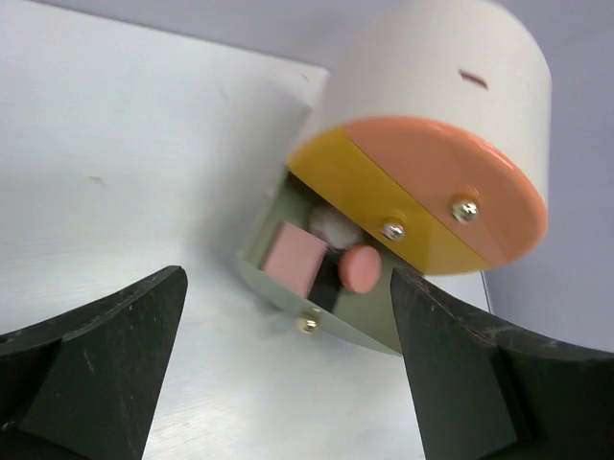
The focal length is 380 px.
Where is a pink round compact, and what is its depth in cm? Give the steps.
Pixel: (361, 263)
Endpoints: (352, 290), (367, 246)
Size in the image = √((367 − 352)² + (290 − 246)²) = 46 px
Actual size ≈ 5.5 cm
Depth = focal length × actual size / size in the image = 380 × 5.5 / 46 = 45.4 cm
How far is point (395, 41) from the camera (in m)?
0.34
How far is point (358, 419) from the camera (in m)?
0.46
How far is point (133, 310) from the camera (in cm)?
10.6
